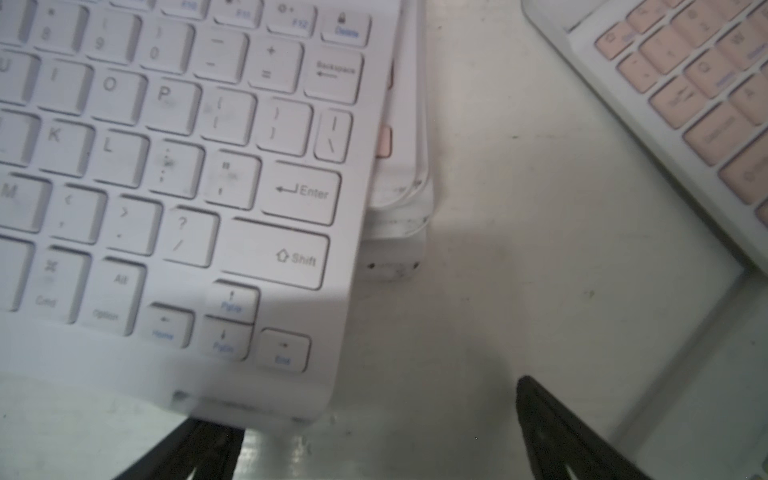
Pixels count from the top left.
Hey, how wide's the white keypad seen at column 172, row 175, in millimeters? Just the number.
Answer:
18
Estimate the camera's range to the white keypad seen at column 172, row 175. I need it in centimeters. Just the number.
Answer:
8.7
